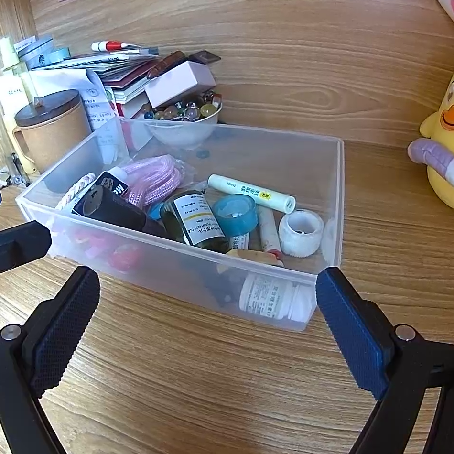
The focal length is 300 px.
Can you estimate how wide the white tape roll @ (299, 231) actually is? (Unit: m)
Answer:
0.037 m
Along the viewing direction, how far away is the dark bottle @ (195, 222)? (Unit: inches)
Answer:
8.8 in
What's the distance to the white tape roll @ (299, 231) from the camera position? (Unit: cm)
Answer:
24.7 cm
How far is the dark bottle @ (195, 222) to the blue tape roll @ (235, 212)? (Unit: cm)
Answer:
4.3 cm
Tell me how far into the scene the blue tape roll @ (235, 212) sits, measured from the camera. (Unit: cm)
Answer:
25.1 cm
